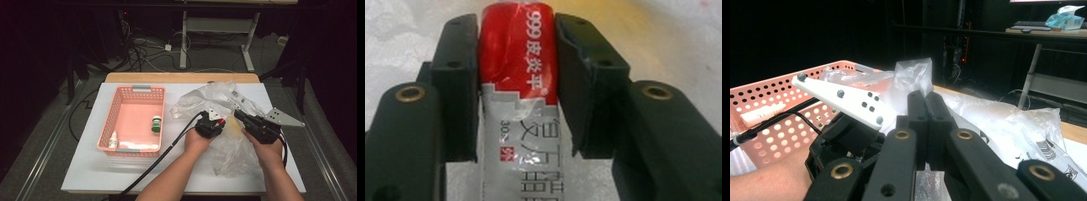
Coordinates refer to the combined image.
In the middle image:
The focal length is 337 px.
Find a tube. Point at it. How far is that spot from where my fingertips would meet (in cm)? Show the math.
Where the fingertips would meet: at (512, 50), depth ≈ 10.8 cm
Tube: at (512, 81), depth ≈ 9.3 cm
Forward = object depth − fingertip depth = 9.3 − 10.8 = -1.5 cm
Right of the fingertips ≈ -0.1 cm
Down from the fingertips ≈ 0.9 cm
Total distance = √(forward² + right² + down²) = √((-1.5)² + (-0.1)² + 0.9²) = 1.8 cm
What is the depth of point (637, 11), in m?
0.17
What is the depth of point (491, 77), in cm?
9.4
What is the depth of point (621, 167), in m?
0.07
